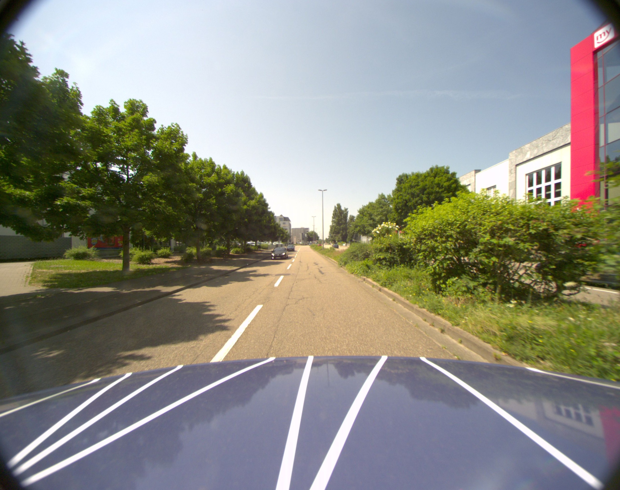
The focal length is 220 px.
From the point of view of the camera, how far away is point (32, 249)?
47.0 ft

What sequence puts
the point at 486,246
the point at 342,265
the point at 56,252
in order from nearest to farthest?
the point at 486,246 → the point at 342,265 → the point at 56,252

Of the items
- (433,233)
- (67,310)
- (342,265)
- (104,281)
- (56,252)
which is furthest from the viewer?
(56,252)

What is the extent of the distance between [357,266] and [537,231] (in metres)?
8.12

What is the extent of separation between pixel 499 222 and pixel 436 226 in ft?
3.68

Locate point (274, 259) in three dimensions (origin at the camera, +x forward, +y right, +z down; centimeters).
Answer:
(2458, -417, 140)

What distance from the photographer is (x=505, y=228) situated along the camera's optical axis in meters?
4.33

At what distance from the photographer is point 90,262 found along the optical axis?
49.6 ft

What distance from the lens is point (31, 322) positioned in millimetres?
4847

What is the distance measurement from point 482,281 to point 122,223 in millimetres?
11577

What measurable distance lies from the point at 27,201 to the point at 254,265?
487 inches

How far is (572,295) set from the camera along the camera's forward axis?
4.50 meters

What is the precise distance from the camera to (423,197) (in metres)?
27.4

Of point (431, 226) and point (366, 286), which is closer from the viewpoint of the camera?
point (431, 226)

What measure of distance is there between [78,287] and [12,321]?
403cm

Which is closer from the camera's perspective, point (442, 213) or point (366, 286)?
point (442, 213)

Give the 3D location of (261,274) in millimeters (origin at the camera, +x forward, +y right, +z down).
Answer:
(12948, -2960, 1617)

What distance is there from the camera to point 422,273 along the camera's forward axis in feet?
17.6

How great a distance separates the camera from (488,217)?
4.56 metres

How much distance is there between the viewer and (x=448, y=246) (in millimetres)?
4910

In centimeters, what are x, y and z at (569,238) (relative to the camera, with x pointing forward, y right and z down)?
(394, 467, -15)

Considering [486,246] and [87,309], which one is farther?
[87,309]

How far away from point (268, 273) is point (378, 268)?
6.83 m
